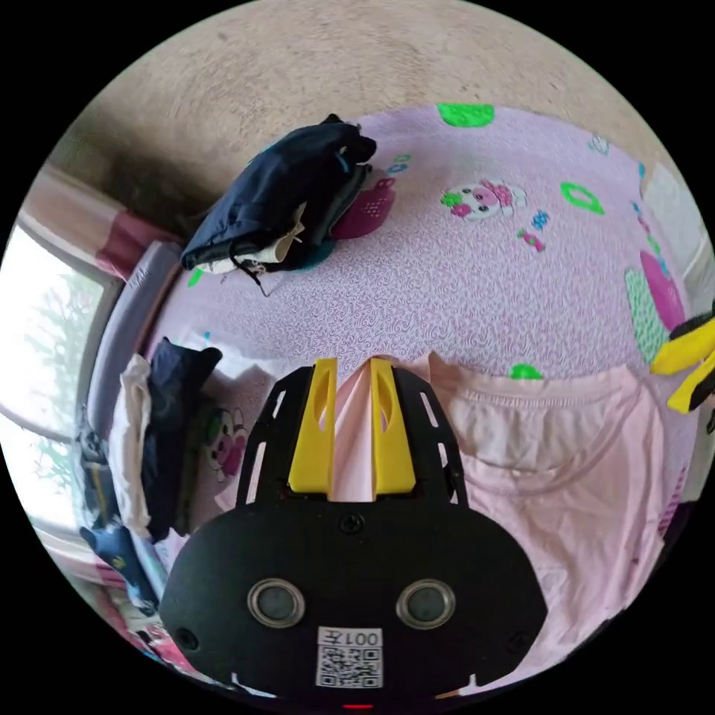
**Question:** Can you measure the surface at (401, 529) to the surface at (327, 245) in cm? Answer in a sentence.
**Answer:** I'd say 45.0 cm.

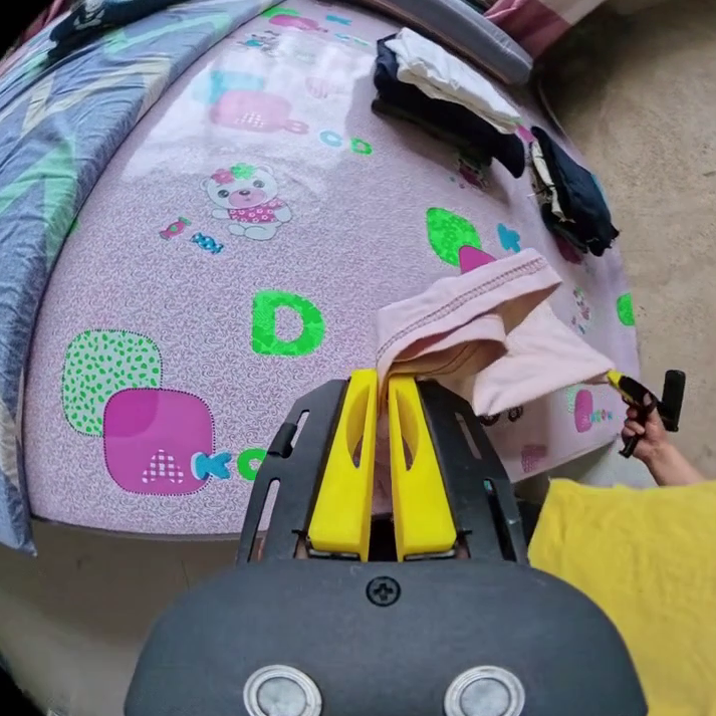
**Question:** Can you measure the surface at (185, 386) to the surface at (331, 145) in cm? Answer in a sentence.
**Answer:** I'd say 40.4 cm.

